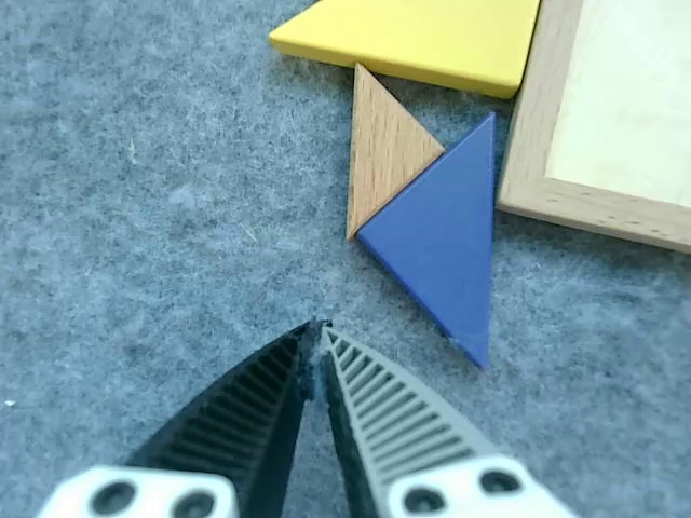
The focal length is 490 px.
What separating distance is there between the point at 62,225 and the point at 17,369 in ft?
0.142

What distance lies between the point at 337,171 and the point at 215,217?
1.46 inches

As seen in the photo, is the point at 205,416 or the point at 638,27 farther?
the point at 638,27

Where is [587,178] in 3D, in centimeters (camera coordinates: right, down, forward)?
(6.3, -2.1, 12.6)

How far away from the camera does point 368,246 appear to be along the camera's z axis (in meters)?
0.126

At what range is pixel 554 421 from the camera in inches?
4.97

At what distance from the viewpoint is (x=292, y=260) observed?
5.34 inches

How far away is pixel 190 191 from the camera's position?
0.458 ft

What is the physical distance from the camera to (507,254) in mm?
131

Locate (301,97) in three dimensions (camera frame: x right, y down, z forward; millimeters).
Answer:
(-12, -46, 139)

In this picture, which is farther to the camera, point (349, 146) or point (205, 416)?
point (349, 146)

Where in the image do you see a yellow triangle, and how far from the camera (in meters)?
(432,37), 0.128 meters

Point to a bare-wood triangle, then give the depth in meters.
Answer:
(383, 146), 0.127 meters

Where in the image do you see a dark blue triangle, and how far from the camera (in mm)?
(443, 231), 124 mm

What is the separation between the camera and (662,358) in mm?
125

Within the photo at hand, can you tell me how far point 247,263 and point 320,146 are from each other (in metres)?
0.039

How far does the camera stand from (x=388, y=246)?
12.5 cm

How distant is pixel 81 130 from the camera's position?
0.473ft

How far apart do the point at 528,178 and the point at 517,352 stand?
0.148ft

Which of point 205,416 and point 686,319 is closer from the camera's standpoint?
point 205,416
